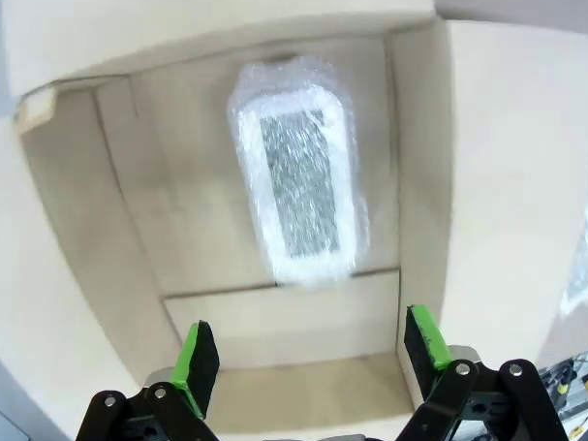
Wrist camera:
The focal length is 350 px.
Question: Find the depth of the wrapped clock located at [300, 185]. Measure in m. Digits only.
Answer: 0.232

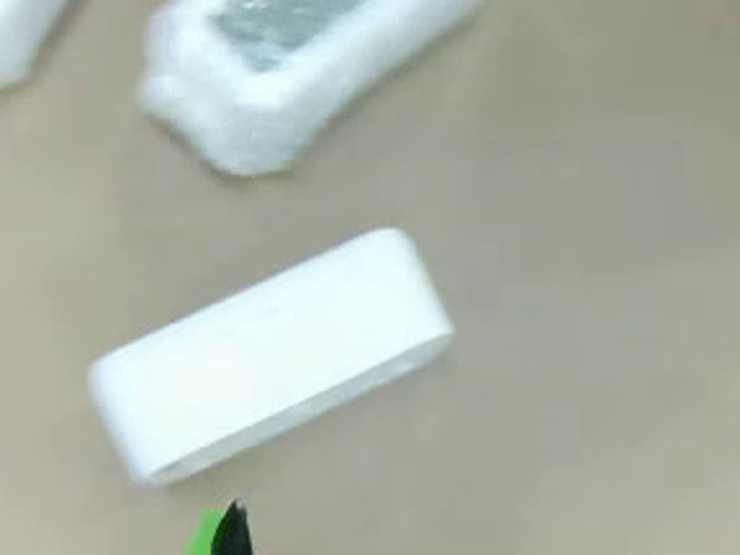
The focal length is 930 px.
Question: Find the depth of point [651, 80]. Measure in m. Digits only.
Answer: 0.452

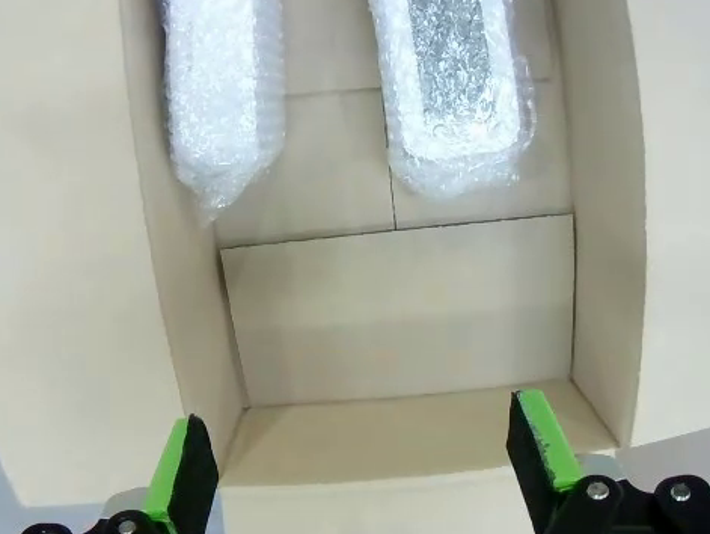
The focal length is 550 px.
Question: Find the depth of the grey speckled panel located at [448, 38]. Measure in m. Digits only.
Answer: 0.281

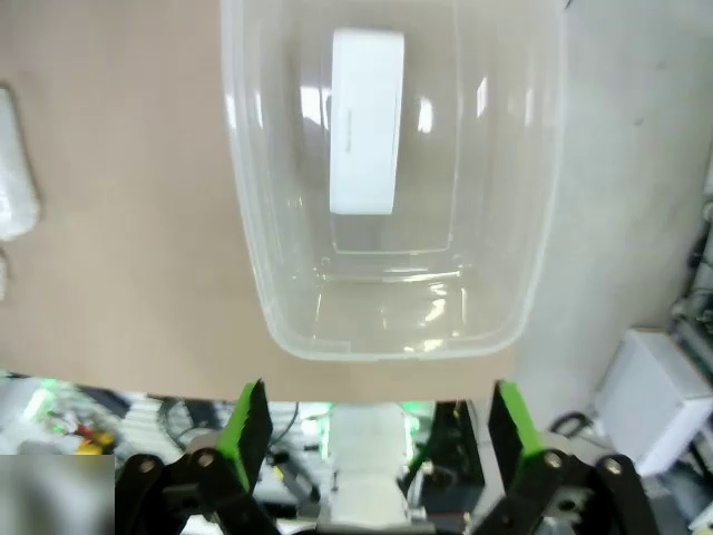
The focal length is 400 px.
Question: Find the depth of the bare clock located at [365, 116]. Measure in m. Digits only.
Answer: 0.261

